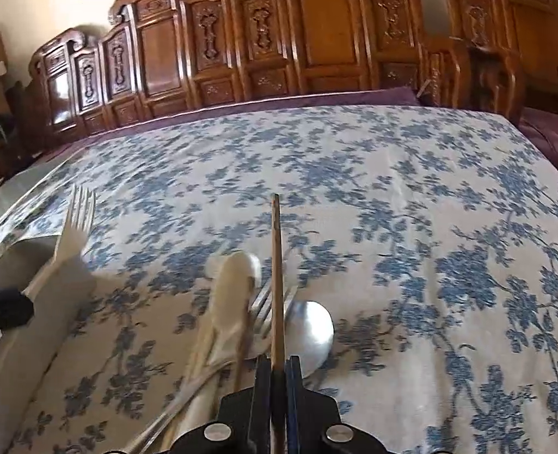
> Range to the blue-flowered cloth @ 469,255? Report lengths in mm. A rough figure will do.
In camera coordinates, the blue-flowered cloth @ 469,255 has a depth of 238 mm.
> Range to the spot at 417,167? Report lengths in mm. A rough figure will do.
In camera coordinates, the spot at 417,167 has a depth of 368 mm.
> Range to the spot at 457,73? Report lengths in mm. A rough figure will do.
In camera coordinates, the spot at 457,73 has a depth of 570 mm.
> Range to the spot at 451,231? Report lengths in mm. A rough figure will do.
In camera coordinates, the spot at 451,231 has a depth of 265 mm.
